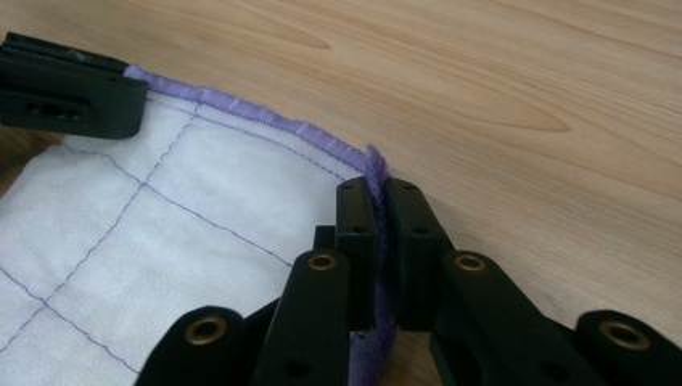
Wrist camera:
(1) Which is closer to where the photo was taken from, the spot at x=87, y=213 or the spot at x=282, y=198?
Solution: The spot at x=282, y=198.
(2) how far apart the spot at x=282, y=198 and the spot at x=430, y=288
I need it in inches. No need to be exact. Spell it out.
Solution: Two inches.
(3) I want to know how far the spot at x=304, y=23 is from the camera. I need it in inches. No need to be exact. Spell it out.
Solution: Six inches.
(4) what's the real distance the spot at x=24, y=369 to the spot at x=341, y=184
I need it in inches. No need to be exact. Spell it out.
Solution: Four inches.
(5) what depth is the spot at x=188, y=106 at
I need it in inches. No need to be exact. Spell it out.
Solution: Five inches.
